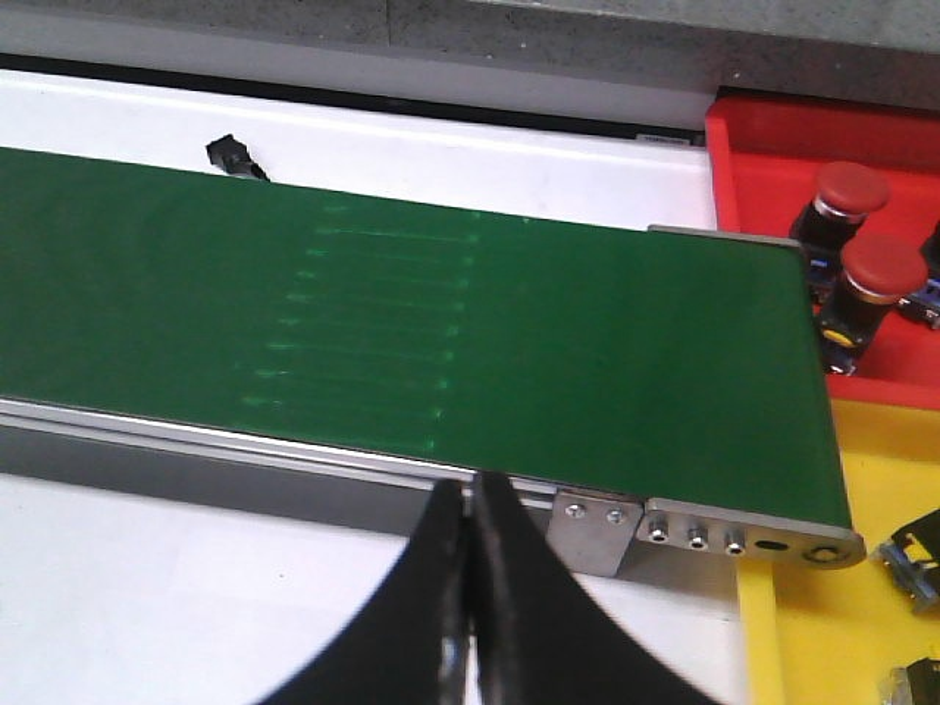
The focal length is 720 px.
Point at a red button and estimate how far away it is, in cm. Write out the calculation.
Location: (849, 187)
Edges: (817, 188), (889, 188)
Apparent size = 889 − 817 = 72 px
Physical size ≈ 3.6 cm
Depth = focal length × physical size / apparent size = 720 × 3.6 / 72 = 36.0 cm
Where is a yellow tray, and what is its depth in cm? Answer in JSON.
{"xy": [827, 632], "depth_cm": 30.8}
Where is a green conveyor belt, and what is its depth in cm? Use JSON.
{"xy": [644, 363], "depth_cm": 31.3}
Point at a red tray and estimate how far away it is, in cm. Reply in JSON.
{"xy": [768, 143], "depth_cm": 50.3}
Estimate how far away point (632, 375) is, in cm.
30.9
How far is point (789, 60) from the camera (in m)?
0.449
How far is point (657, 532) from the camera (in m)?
0.274
